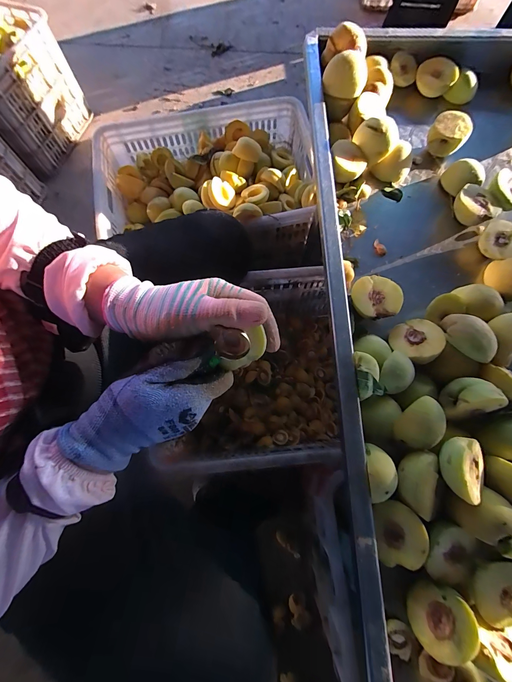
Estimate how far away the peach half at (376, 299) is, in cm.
38.5
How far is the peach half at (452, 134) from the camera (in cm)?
45.5
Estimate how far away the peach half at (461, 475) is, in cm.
29.6
